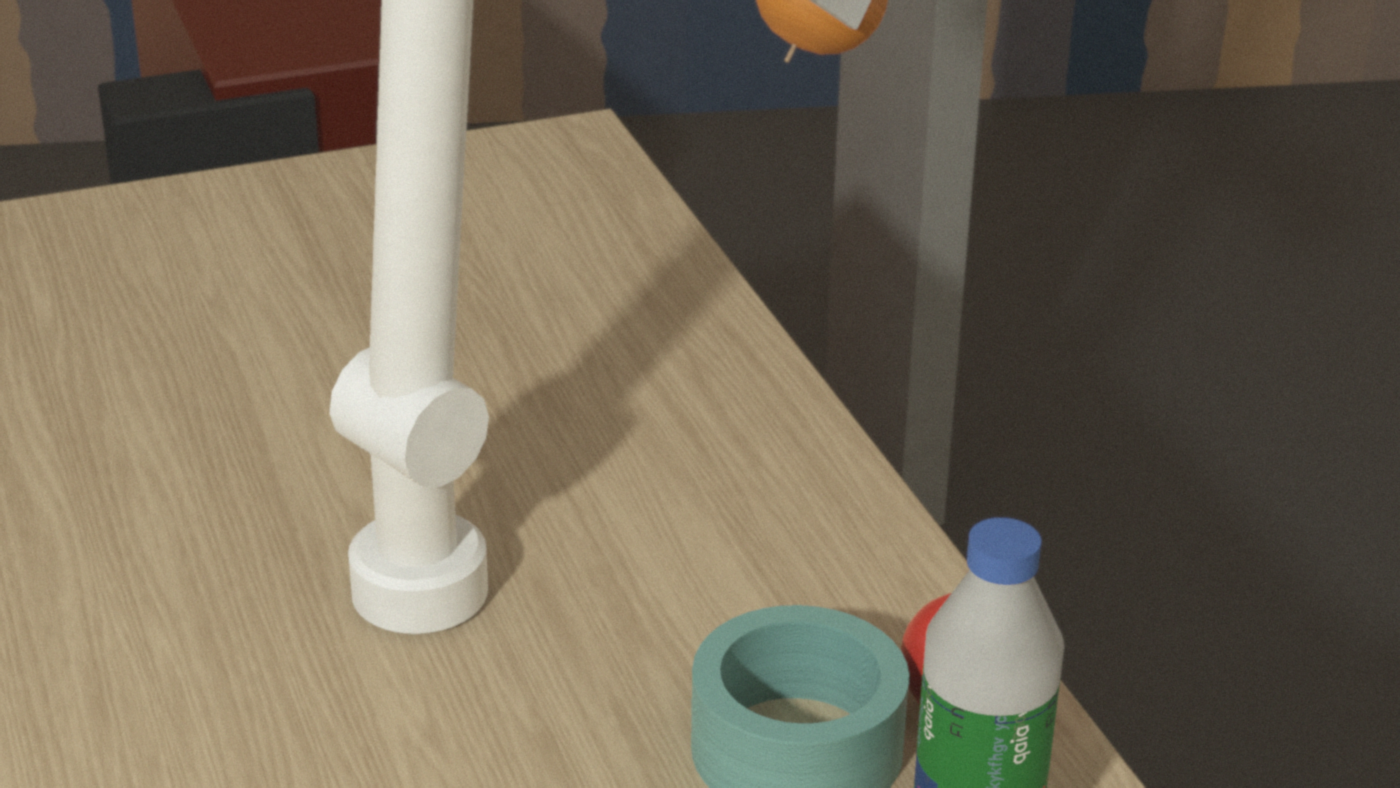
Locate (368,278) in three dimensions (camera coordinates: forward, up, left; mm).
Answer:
(1546, 74, 212)

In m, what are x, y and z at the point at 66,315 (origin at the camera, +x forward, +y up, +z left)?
(1.502, 0.049, 0.394)

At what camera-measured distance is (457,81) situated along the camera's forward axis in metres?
1.109

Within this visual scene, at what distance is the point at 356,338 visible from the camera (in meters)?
1.484

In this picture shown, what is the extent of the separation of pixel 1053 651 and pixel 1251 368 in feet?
6.803

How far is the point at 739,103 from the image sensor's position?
3621 mm

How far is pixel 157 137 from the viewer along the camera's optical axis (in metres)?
2.191

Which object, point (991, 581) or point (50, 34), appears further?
point (50, 34)

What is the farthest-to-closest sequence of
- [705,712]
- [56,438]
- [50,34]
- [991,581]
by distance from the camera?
1. [50,34]
2. [56,438]
3. [705,712]
4. [991,581]

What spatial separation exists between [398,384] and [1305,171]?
2545 millimetres

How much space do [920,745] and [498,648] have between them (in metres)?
0.259

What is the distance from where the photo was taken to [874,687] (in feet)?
3.806

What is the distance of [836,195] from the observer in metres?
2.701

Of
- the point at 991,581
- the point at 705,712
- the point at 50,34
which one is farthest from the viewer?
the point at 50,34

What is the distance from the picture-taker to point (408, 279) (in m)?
1.147

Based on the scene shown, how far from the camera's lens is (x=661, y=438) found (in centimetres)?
139.5

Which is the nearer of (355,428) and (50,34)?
(355,428)

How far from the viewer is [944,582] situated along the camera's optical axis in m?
1.282

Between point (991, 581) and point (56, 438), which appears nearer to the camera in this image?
point (991, 581)

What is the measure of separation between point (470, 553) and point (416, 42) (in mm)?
282

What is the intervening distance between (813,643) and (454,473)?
197mm

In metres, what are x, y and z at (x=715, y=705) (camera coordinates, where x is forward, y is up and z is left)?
(1.120, -0.144, -0.007)

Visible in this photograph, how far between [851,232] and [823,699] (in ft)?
4.997
